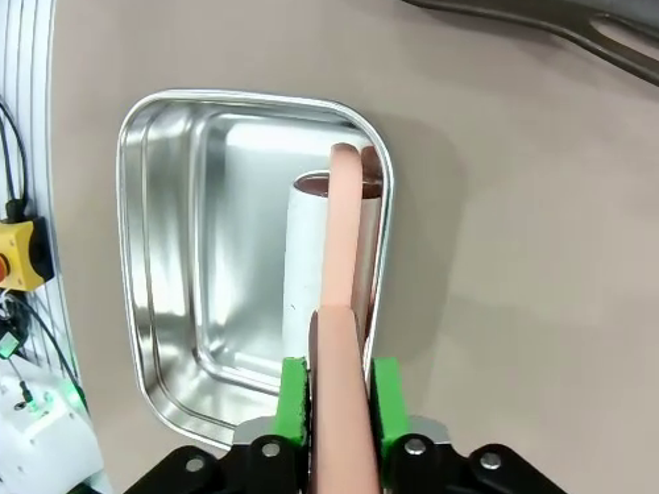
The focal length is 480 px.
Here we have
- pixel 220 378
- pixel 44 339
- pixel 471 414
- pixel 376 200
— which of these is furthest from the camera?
pixel 44 339

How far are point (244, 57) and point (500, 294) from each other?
180mm

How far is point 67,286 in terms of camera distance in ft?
1.066

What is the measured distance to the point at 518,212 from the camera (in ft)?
0.709

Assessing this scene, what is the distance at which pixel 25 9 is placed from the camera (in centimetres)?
43.3

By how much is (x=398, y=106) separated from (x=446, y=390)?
15.6 cm

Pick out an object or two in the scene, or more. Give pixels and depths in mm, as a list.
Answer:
- steel pan (179, 249): 260 mm

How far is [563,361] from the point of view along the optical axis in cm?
23.0

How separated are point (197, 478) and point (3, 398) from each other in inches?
28.89

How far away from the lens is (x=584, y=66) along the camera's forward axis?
18.6 cm

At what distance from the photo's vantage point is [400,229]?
0.237 meters

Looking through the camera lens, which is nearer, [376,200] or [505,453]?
[505,453]

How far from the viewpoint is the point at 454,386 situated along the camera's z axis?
25.4 cm

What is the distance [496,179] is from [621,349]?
116 millimetres

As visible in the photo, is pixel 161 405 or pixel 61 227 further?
pixel 61 227

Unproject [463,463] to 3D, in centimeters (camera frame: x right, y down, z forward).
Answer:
(3.1, 5.1, 10.2)

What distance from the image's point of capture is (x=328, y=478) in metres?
0.101

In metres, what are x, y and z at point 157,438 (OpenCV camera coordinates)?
(-0.140, 0.152, 0.347)
